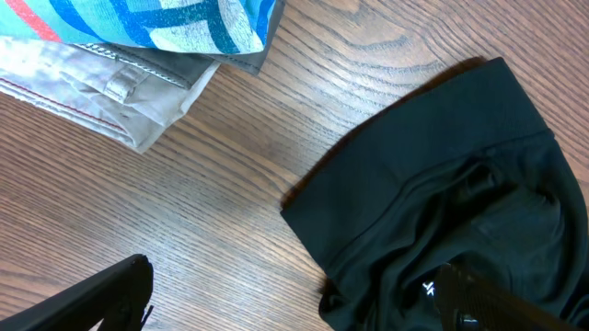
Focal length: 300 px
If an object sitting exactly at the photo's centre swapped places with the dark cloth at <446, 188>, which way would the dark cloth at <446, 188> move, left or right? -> Left
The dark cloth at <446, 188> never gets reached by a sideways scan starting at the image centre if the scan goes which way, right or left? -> Left
